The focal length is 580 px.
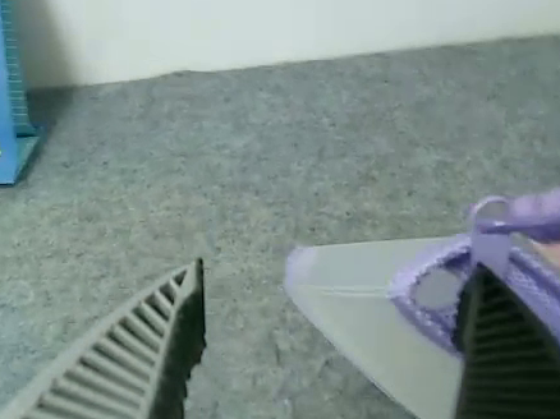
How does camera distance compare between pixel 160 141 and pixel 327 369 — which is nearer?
pixel 327 369

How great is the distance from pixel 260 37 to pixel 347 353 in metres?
0.339

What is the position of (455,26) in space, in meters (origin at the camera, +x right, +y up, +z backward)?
(0.171, 0.179, -0.568)

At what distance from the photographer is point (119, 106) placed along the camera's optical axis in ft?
1.823

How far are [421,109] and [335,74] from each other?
0.312 ft

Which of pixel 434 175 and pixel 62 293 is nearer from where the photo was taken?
pixel 62 293

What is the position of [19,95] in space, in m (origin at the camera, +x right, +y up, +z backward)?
(-0.226, 0.099, -0.489)

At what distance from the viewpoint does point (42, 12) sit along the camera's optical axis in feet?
1.742

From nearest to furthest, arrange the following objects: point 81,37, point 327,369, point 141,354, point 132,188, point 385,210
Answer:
point 141,354 → point 327,369 → point 385,210 → point 132,188 → point 81,37

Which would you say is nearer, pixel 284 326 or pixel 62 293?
pixel 284 326

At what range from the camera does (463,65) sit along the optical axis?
0.550 metres

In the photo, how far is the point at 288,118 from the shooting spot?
51.9 centimetres

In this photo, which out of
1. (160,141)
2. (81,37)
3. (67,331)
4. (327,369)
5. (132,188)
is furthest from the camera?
(81,37)

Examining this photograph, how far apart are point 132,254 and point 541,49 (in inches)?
16.66

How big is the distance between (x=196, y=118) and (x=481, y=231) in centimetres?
41.6

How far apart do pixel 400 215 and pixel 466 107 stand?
140 millimetres

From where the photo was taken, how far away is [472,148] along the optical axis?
47.1cm

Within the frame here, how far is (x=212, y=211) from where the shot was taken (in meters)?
0.447

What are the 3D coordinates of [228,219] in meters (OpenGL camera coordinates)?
(-0.040, -0.007, -0.441)

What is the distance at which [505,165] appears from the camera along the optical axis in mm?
456

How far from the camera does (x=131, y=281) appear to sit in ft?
1.335

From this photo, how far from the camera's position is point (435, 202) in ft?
1.430

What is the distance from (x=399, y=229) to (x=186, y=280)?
317 mm
